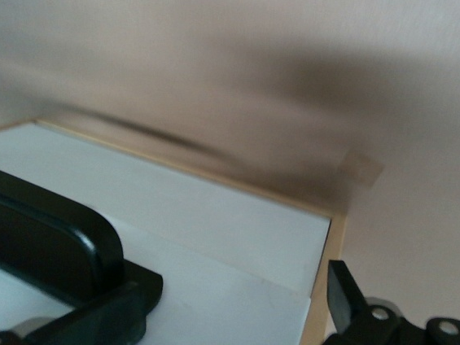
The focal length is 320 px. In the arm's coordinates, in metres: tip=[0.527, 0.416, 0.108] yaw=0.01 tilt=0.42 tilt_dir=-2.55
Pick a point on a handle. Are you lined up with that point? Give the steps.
Handle: pixel (61, 247)
Where the gripper would land: (291, 179)
Gap right in the image ≈ -0.062 m
Gap up in the image ≈ 0.029 m (measured in the arm's xy plane; from this camera angle, the point appears below the landing spot)
Image right, in the arm's axes = (cos(yaw), sin(yaw)) = (cos(0.01), sin(0.01)) = (1.000, 0.010)
Image up, in the arm's axes = (-sin(yaw), cos(yaw)) = (-0.010, 1.000)
Move = gap right × image right + gap up × image up = -0.062 × (1.000, 0.010) + 0.029 × (-0.010, 1.000) = (-0.062, 0.028) m
Goal = tip + move = (0.527, 0.416) + (-0.062, 0.028) = (0.465, 0.444) m
Length of the move = √((-0.062)² + 0.028²) = 0.068 m
Lined up (within 0.02 m)? 0.068 ≥ 0.02, so no
